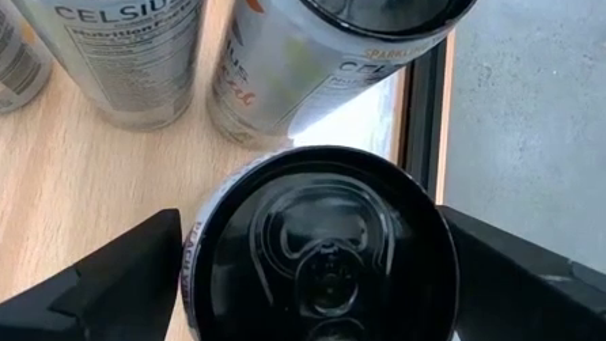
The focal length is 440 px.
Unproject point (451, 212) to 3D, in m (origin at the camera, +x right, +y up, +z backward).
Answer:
(0.033, -0.009, -0.103)

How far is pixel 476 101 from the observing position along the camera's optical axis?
3.973 ft

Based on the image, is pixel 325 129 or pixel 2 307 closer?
pixel 2 307

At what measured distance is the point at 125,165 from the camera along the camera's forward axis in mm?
222

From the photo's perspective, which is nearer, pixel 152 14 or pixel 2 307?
pixel 2 307

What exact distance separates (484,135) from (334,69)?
3.906 feet

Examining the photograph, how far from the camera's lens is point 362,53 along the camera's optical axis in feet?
0.342

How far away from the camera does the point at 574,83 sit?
131.2cm

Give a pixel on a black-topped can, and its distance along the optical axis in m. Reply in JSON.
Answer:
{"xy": [322, 276], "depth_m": 0.085}

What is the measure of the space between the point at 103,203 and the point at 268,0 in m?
0.160

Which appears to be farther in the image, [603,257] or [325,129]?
[603,257]

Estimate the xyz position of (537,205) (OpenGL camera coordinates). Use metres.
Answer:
(0.618, -0.093, -1.236)

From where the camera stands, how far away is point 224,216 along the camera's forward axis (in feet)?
0.273

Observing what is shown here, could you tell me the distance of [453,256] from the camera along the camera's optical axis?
9.1 centimetres

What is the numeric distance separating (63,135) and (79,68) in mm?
101

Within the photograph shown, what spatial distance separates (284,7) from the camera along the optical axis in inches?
3.87

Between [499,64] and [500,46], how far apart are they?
52mm

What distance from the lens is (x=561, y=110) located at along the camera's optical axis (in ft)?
4.228
